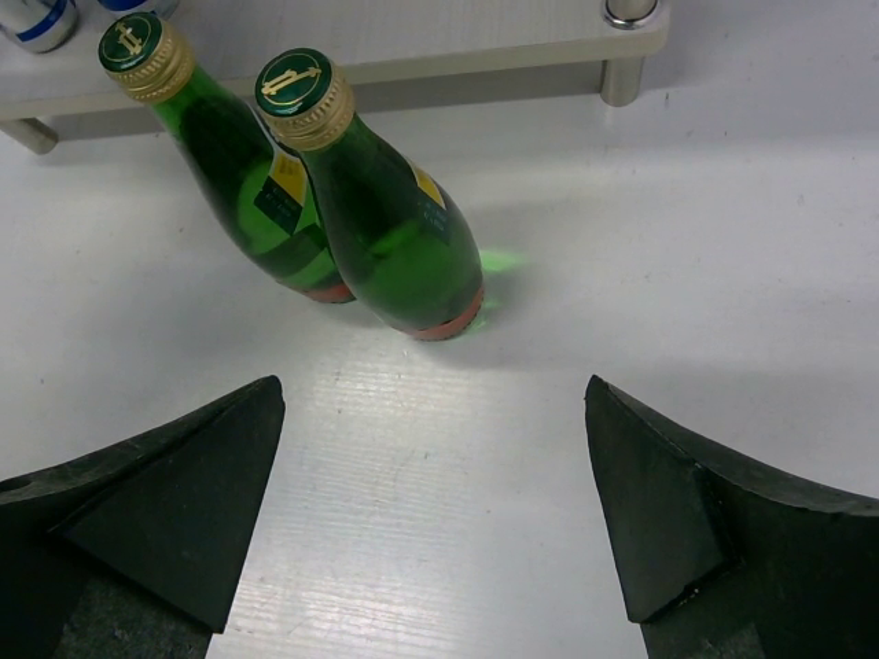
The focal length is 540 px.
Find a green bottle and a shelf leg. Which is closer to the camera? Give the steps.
Green bottle: pixel (401, 240), depth ≈ 22.0 cm
Shelf leg: pixel (621, 74), depth ≈ 32.4 cm
Depths: 22.0 < 32.4
Closer to the camera: green bottle
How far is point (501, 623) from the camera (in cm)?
27.4
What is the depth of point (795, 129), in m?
0.320
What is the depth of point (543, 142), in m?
0.352
